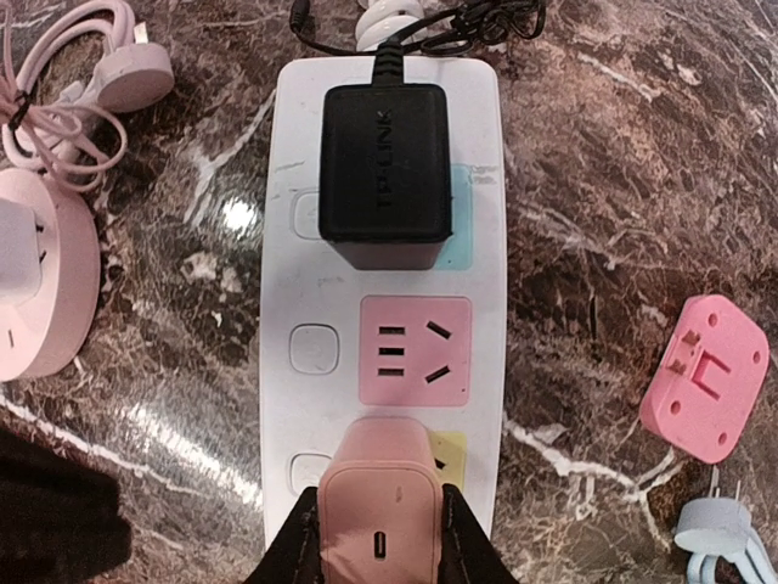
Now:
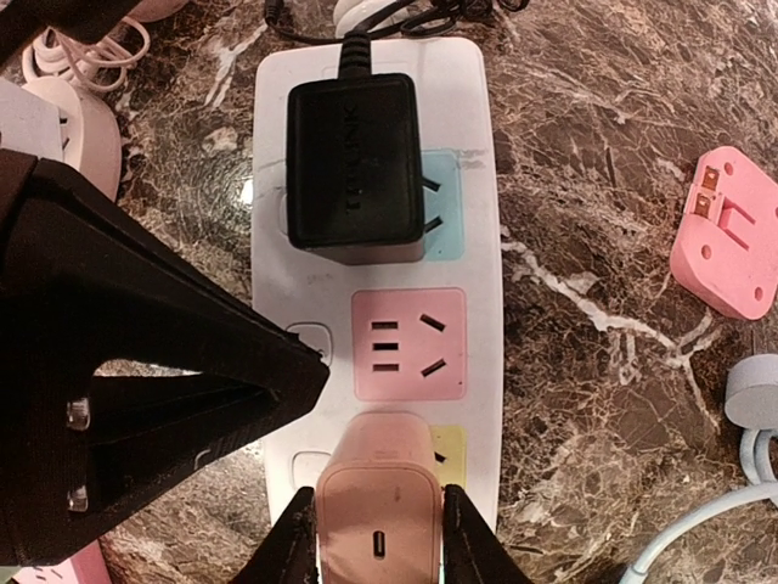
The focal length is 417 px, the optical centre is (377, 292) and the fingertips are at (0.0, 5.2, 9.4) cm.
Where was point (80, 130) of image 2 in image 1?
[57, 243]
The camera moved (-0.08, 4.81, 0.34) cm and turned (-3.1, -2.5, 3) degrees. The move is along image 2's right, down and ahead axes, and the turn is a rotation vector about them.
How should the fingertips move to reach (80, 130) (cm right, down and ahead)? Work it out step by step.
Same point in image 1: (57, 243)
Lens distortion: too large to triangulate
Depth ~ 13.5 cm
Right of the camera ~ -12.5 cm
Down from the camera ~ -6.8 cm
Offset = (right, down, depth) - fingertips = (-12.5, -6.8, 13.5) - (0.0, 5.2, 9.4) = (-12.5, -12.0, 4.1) cm
Between the fingers? no
